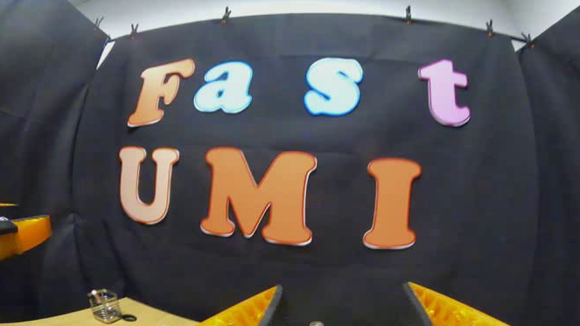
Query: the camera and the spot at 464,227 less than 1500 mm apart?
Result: yes
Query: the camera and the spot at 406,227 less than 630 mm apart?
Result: no
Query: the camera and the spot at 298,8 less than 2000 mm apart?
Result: yes
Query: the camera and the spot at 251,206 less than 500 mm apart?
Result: no
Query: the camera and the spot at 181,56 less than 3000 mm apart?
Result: yes
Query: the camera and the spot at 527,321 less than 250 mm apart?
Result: no
